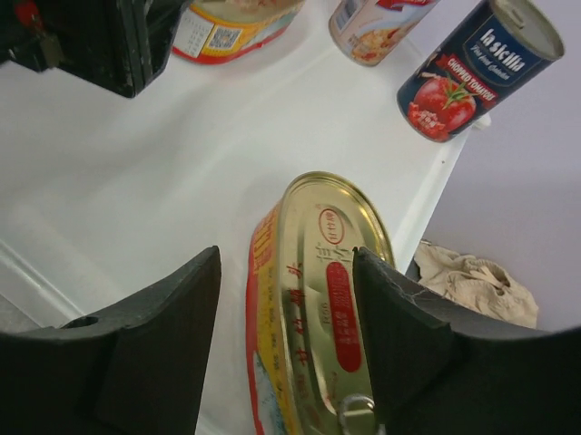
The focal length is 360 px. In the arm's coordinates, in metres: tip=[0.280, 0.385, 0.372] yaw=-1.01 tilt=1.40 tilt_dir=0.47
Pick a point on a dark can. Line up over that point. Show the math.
Dark can: at (505, 43)
Where the gripper would land: (278, 263)
Gap right in the picture ≈ 0.148 m
Gap up in the picture ≈ 0.173 m
Picture right, in the arm's axes = (cos(yaw), sin(yaw)) = (cos(-1.01), sin(-1.01)) = (0.532, -0.847)
Picture up, in the arm's axes = (-sin(yaw), cos(yaw)) = (0.847, 0.532)
Move = gap right × picture right + gap up × picture up = 0.148 × (0.532, -0.847) + 0.173 × (0.847, 0.532) = (0.225, -0.033) m
Target = tip + move = (0.280, 0.385) + (0.225, -0.033) = (0.505, 0.352) m
Distance to move = √(0.225² + (-0.033)²) = 0.227 m
Lined up before the move (within 0.02 m)? 0.227 ≥ 0.02, so no
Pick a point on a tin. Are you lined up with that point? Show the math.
Tin: at (305, 355)
Where the gripper would land: (278, 263)
Gap right in the picture ≈ 0.013 m
Gap up in the picture ≈ -0.038 m
Picture right, in the arm's axes = (cos(yaw), sin(yaw)) = (cos(-1.01), sin(-1.01)) = (0.532, -0.847)
Picture up, in the arm's axes = (-sin(yaw), cos(yaw)) = (0.847, 0.532)
Move = gap right × picture right + gap up × picture up = 0.013 × (0.532, -0.847) + (-0.038) × (0.847, 0.532) = (-0.025, -0.031) m
Target = tip + move = (0.280, 0.385) + (-0.025, -0.031) = (0.255, 0.354) m
Distance to move = √((-0.025)² + (-0.031)²) = 0.040 m
Lined up (within 0.02 m)? 0.040 ≥ 0.02, so no
